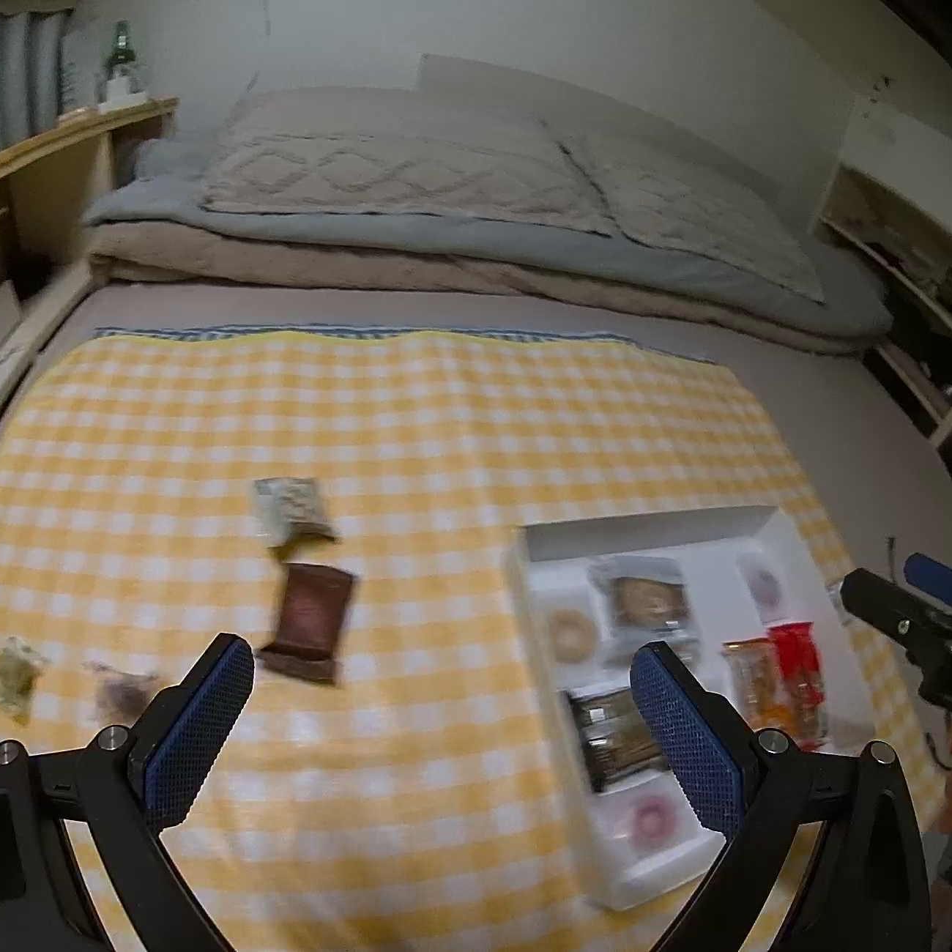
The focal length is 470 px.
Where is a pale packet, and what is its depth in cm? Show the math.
Pixel: (294, 510)
Opposite edges: (257, 517), (326, 504)
Apparent size = sqrt((326 - 257)^2 + (517 - 504)^2) = 70 px
Actual size ≈ 6.0 cm
Distance = focal length * actual size / apparent size = 470 * 6.0 / 70 = 40.3 cm
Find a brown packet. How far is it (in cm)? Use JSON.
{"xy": [312, 619], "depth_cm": 32.7}
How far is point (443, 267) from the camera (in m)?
0.67
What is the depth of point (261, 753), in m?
0.26
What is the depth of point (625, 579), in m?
0.37
